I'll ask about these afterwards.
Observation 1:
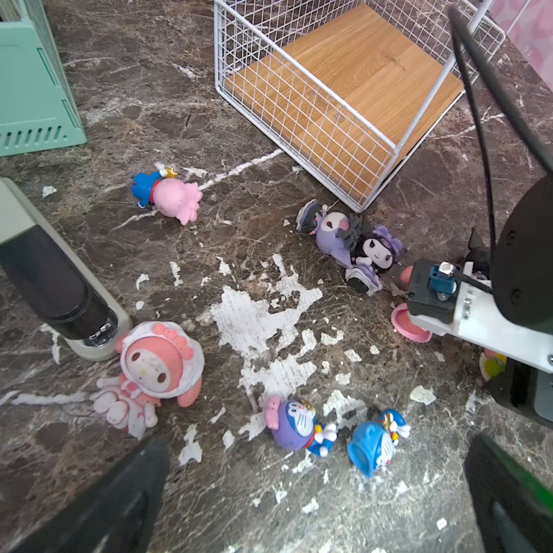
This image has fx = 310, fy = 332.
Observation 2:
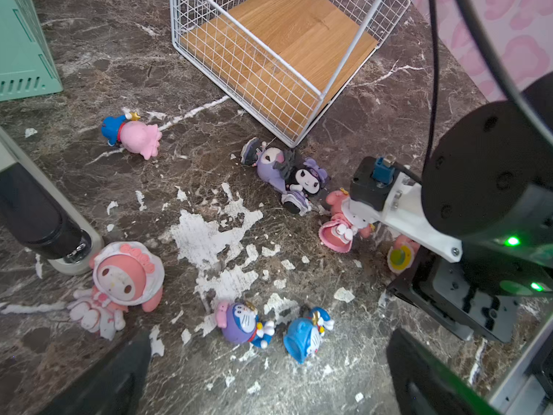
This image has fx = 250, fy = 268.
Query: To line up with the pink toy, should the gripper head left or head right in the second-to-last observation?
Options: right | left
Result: left
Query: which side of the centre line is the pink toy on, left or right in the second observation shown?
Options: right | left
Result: left
